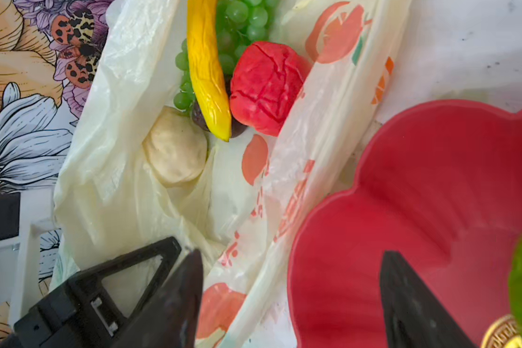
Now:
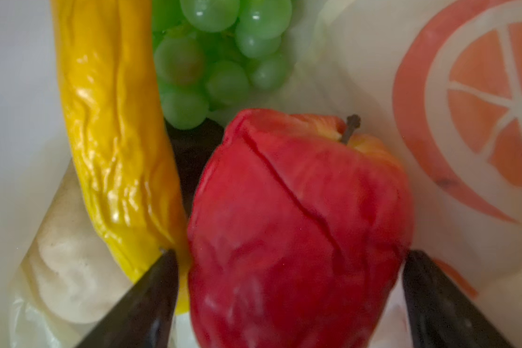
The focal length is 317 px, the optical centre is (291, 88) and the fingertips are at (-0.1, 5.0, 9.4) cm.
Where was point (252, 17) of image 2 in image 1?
[253, 18]
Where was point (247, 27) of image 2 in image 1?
[251, 22]
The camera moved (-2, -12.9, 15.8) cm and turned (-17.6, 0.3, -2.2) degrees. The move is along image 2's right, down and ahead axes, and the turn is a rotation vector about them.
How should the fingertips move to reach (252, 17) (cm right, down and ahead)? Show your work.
Same point in image 1: (253, 18)
Lens distortion: small, but non-square pixels can throw off triangulation
Depth by eye ≈ 10.5 cm
Right of the camera ≈ -1.3 cm
Down from the camera ≈ -2.2 cm
From the fingertips = (right, down, depth) − fingertips = (-1.3, -2.2, 10.5) − (-0.1, 5.0, 9.4) = (-1.2, -7.2, 1.1) cm
Between the fingers? no
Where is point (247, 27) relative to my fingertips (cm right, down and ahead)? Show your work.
Same point in image 1: (251, 22)
Lens distortion: small, but non-square pixels can throw off triangulation
Depth by eye ≈ 10.7 cm
Right of the camera = (x − centre x) × depth / focal length = (247 − 291) × 10.7 / 317 = -1.5 cm
Down from the camera = (y − centre y) × depth / focal length = (27 − 88) × 10.7 / 317 = -2.1 cm
From the fingertips = (right, down, depth) − fingertips = (-1.5, -2.1, 10.7) − (-0.1, 5.0, 9.4) = (-1.4, -7.1, 1.3) cm
Between the fingers? no
